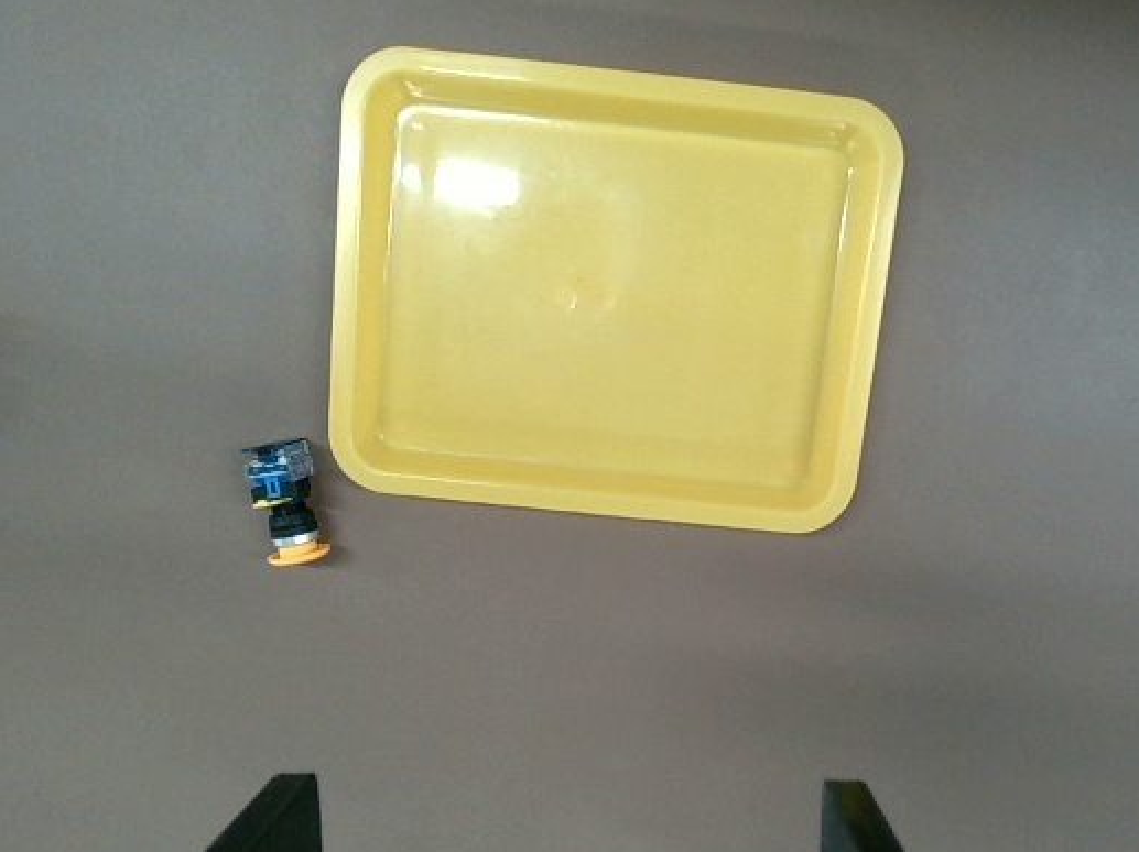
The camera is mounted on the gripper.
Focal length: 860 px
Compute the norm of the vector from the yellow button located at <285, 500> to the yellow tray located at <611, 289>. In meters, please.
0.246 meters
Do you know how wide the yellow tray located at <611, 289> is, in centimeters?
33.6 centimeters
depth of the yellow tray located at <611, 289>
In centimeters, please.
54.4 centimeters
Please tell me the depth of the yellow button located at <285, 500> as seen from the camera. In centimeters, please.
53.8 centimeters
